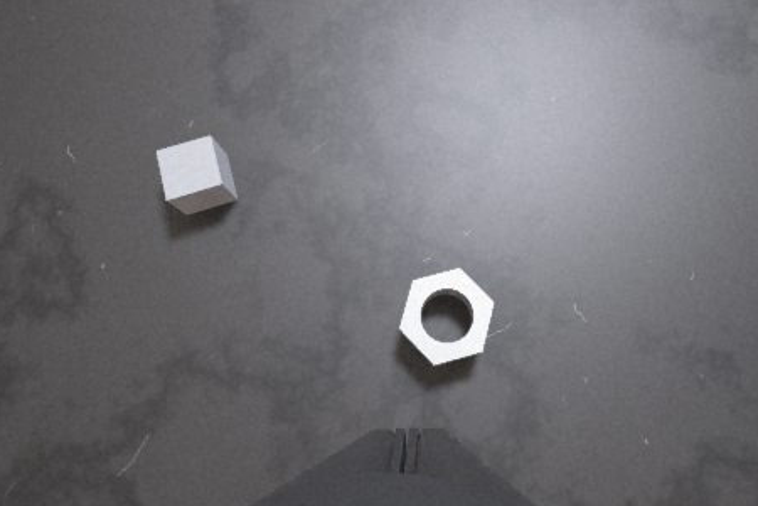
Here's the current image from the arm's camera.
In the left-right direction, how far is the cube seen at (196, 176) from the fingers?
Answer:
8.9 centimeters left
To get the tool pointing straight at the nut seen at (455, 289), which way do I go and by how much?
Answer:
1.3 centimeters right and 1.5 centimeters up
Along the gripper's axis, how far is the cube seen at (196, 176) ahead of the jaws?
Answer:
10.5 centimeters
